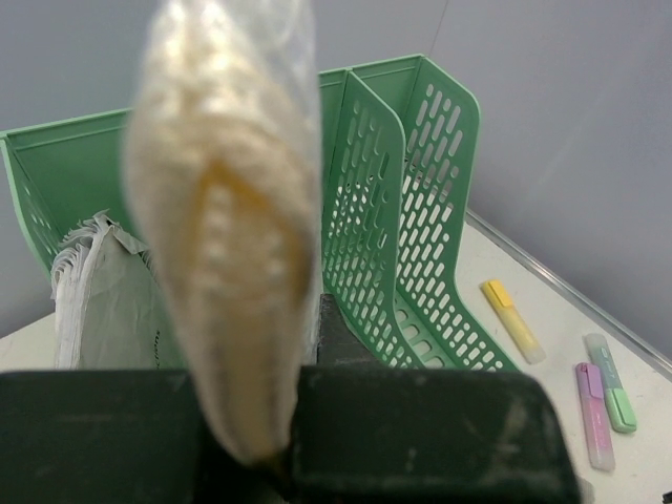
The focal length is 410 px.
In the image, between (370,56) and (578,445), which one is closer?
(578,445)

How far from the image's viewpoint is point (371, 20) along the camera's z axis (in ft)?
1.648

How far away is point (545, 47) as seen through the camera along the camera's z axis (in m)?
0.506

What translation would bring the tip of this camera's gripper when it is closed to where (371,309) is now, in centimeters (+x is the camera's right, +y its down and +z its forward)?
(5.1, 3.9, 28.7)

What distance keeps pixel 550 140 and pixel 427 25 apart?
0.771ft

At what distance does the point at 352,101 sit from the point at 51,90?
0.783ft

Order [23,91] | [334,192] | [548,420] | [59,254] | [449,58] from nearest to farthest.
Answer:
[548,420], [59,254], [23,91], [334,192], [449,58]

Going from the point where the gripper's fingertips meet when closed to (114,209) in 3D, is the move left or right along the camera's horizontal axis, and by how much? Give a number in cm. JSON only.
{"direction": "left", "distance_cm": 15.5}

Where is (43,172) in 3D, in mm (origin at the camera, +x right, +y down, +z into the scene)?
(-180, -53, 257)

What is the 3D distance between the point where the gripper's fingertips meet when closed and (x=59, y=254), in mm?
150

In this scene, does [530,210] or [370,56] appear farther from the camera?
[530,210]

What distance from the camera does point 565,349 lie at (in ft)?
1.696

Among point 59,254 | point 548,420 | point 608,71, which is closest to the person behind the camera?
point 548,420

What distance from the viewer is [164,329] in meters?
0.299

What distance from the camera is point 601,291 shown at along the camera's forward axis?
59.4 cm

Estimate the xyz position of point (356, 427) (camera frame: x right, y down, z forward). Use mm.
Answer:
(2, 13, 31)

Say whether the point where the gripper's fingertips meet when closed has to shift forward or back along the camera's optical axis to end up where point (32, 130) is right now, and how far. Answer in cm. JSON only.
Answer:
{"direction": "forward", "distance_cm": 9.0}

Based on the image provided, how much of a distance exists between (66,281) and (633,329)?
0.688 meters

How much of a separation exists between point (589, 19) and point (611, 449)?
477mm

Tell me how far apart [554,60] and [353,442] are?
23.93 inches

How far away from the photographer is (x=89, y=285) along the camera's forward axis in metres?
0.201

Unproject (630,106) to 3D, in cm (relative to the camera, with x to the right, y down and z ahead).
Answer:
(34.9, -17.2, 47.0)

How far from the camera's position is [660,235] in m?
0.506

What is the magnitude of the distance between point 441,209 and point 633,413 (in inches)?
12.86

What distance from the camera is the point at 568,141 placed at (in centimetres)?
53.6

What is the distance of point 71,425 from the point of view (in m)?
0.031

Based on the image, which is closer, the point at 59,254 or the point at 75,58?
the point at 59,254
